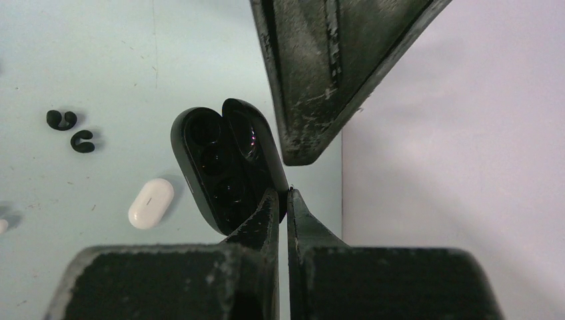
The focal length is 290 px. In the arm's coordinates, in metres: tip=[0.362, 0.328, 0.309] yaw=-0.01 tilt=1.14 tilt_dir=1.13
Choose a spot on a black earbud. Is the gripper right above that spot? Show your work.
Black earbud: pixel (53, 115)
Where the gripper would land: (133, 188)
Error right in the image ~ -0.085 m
Error up in the image ~ 0.081 m
Image right, in the arm's axes = (cos(yaw), sin(yaw)) = (cos(-0.01), sin(-0.01)) = (1.000, -0.010)
Image up, in the arm's axes = (-sin(yaw), cos(yaw)) = (0.010, 1.000)
Move = error right * image right + error up * image up = -0.085 * (1.000, -0.010) + 0.081 * (0.010, 1.000) = (-0.084, 0.082) m
Target = tip + move = (0.362, 0.328) + (-0.084, 0.082) = (0.278, 0.410) m
Length of the move = sqrt((-0.084)**2 + 0.082**2) = 0.117 m
Lined up (within 0.02 m)? 0.117 >= 0.02, so no
